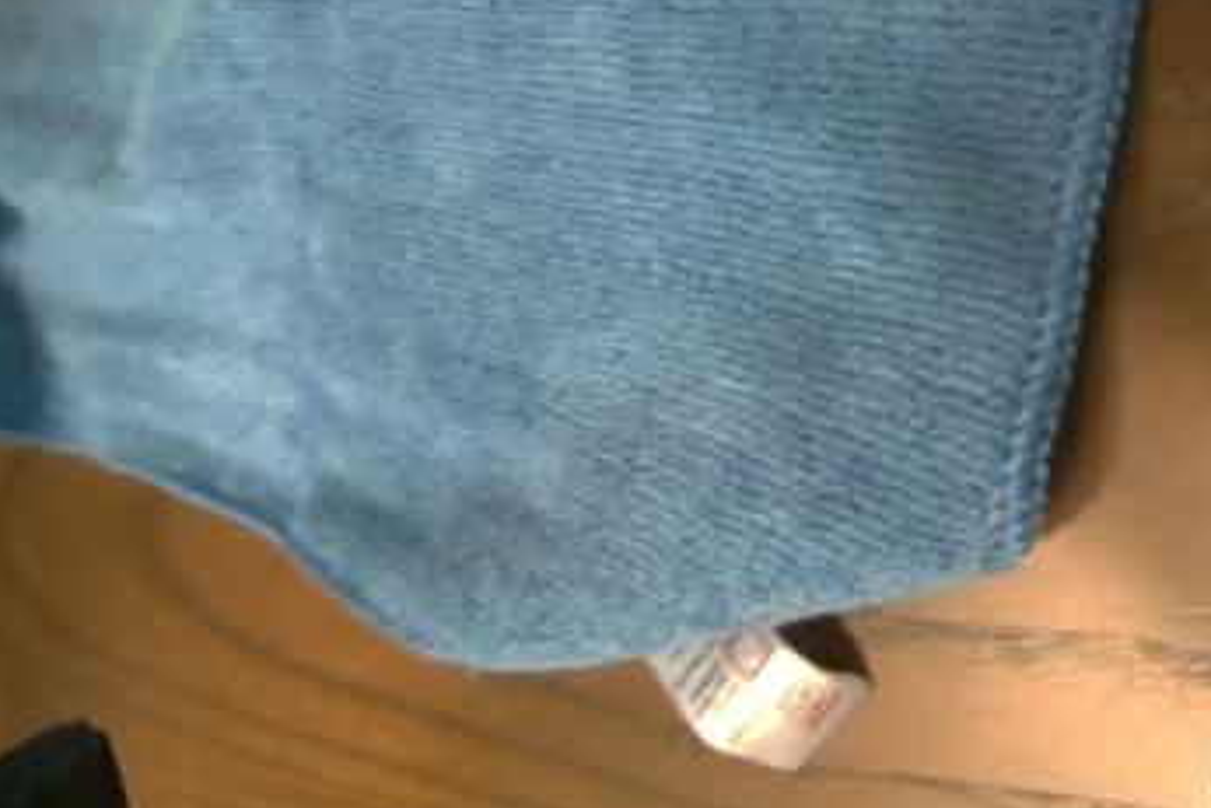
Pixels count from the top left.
> The white tag less wide than 59 mm? Return a boolean.
true
> Find the depth of the white tag.
159 mm
